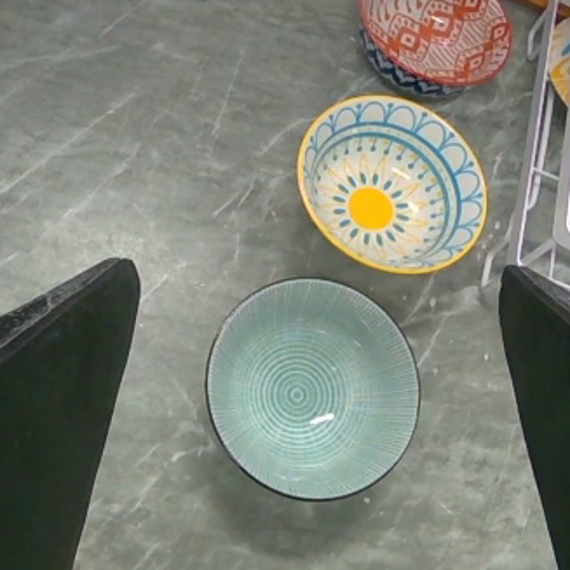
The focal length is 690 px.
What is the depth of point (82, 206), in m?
0.417
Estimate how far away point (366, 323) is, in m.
0.382
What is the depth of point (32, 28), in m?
0.461
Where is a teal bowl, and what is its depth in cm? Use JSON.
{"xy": [312, 391], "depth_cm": 39.2}
